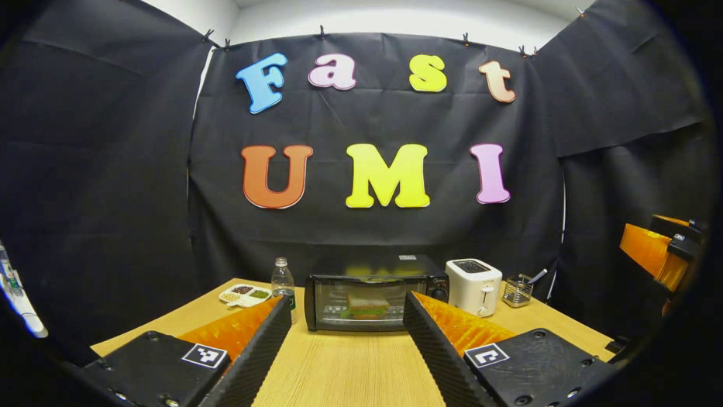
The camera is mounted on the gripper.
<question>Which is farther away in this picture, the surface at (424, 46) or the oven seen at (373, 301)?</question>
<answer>surface at (424, 46)</answer>
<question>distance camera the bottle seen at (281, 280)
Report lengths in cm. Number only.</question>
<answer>55.7</answer>
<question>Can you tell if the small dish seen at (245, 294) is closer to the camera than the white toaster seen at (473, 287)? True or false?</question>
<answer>False</answer>
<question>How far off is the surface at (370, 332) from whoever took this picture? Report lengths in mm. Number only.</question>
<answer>552</answer>
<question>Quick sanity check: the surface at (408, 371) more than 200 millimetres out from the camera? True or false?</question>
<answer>True</answer>
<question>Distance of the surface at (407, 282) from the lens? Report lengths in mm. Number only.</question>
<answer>518</answer>
